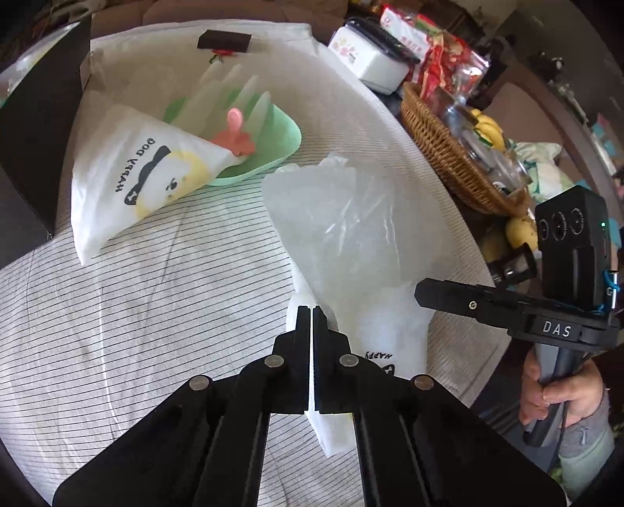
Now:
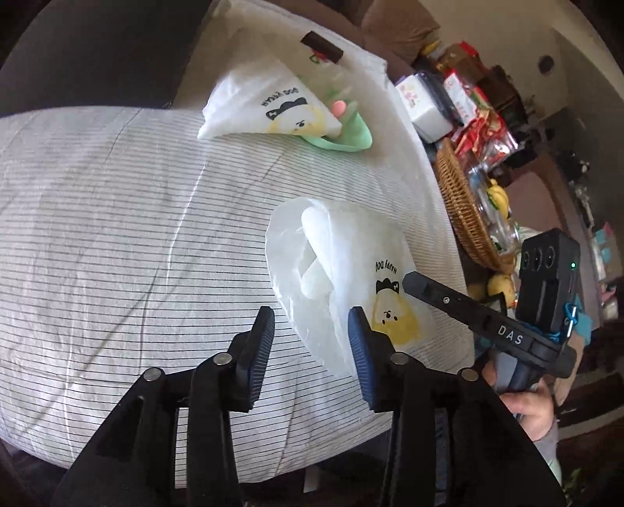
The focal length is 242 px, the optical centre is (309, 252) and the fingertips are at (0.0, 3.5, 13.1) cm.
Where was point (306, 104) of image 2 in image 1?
[169, 153]
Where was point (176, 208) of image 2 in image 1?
[96, 359]
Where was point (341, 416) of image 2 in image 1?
[346, 490]
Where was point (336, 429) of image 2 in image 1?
[344, 501]
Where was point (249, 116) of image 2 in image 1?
[108, 216]
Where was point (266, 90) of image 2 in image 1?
[115, 167]
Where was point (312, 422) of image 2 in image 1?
[313, 504]
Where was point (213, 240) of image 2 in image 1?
[139, 381]
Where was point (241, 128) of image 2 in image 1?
[109, 234]
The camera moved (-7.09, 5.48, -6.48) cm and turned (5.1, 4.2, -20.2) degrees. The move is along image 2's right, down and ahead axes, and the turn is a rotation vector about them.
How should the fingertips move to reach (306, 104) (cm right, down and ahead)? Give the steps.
Match in image 1: (169, 153)
Lens distortion: too large to triangulate
Depth by eye ≈ 19.4 cm
Right of the camera ≈ -0.3 cm
Down from the camera ≈ -13.6 cm
Offset = (right, down, depth) - fingertips = (-0.3, -13.6, 19.4) - (0.0, 3.5, 13.1) = (-0.3, -17.1, 6.3) cm
Is that point where the fingertips would close? no
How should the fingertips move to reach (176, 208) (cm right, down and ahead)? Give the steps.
Match in image 1: (96, 359)
Lens distortion: too large to triangulate
Depth by eye ≈ 14.7 cm
Right of the camera ≈ -9.2 cm
Down from the camera ≈ -3.0 cm
Offset = (right, down, depth) - fingertips = (-9.2, -3.0, 14.7) - (0.0, 3.5, 13.1) = (-9.2, -6.5, 1.6) cm
Is that point where the fingertips would close? no
